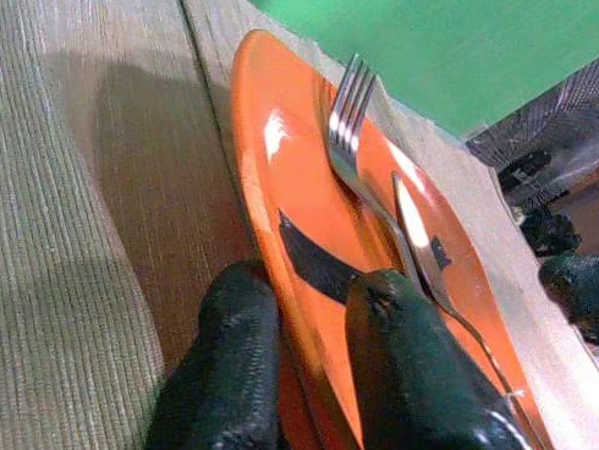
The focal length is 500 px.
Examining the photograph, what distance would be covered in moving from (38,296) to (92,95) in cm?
7.1

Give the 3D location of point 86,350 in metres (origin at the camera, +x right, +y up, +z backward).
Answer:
(-0.040, -0.024, -0.090)

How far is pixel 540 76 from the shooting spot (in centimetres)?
48.8

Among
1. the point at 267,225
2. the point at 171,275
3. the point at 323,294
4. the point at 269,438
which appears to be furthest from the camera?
the point at 323,294

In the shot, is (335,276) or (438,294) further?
(438,294)

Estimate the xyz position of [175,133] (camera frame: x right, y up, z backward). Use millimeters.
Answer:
(-40, 29, -160)

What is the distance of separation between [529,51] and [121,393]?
0.458m

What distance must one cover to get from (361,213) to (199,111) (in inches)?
2.99

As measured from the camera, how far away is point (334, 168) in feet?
0.657

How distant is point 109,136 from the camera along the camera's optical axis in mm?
136

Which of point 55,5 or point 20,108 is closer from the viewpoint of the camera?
point 20,108

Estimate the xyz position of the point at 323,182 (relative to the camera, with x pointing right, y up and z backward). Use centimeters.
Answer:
(0.9, 1.6, -19.0)

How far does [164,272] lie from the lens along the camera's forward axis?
0.123 metres

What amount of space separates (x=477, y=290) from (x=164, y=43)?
0.190 meters

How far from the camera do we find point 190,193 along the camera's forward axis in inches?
5.87

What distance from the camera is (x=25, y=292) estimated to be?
0.090m

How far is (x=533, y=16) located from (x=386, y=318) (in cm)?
40.2

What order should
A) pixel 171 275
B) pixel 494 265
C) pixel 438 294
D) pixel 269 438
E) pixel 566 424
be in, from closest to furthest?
pixel 269 438, pixel 171 275, pixel 438 294, pixel 566 424, pixel 494 265

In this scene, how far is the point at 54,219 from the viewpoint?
10.3cm

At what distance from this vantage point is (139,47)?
0.173m

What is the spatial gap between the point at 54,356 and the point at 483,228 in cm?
40.5

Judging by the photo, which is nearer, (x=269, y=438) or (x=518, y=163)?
(x=269, y=438)

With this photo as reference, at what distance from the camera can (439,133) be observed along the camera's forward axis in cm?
49.0
